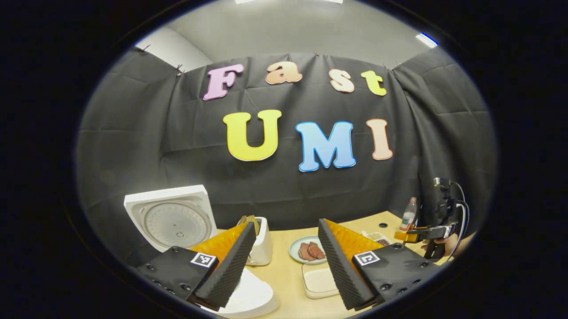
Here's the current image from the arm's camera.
What's the distance from my viewpoint to pixel (238, 87) in mm? Answer in JSON. Answer: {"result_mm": 823}
How far is pixel (364, 100) to pixel (245, 165) in mm? Answer in JSON. Answer: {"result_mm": 966}
Pixel (207, 102) is how far from pixel (262, 161) in mm? Answer in JSON. Answer: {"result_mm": 636}
how far away is pixel (296, 73) from the camera in this shot
Report lengths in mm. Answer in JSON. Answer: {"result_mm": 817}
camera to pixel (364, 100) distance pls
Report lengths in mm. Answer in JSON. Answer: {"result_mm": 808}
Depth reading at pixel (207, 102) in mm? Answer in JSON. Answer: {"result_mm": 816}
Need depth of pixel (215, 156) from the camera. Report lengths in mm. Answer in JSON. Answer: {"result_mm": 820}
